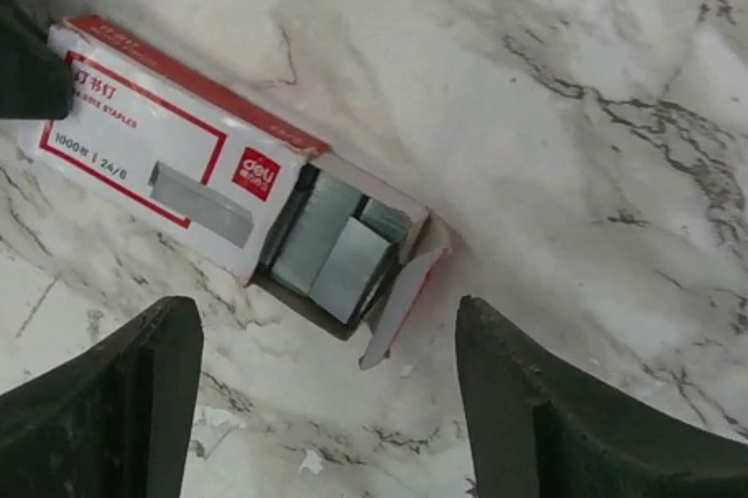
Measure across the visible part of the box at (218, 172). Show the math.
True size: about 9.8 cm
Opposite edges: (72, 78), (415, 299)
Size in the image = sqrt((415 - 72)^2 + (299 - 78)^2) = 408 px
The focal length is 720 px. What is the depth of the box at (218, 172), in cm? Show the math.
Depth = focal length * true size / size in the image = 720 * 9.8 / 408 = 17.3 cm
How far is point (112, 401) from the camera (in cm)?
9.4
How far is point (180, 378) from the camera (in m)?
0.130
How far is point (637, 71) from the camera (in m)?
0.150
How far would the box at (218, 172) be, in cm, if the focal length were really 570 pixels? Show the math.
Depth = focal length * true size / size in the image = 570 * 9.8 / 408 = 13.7 cm
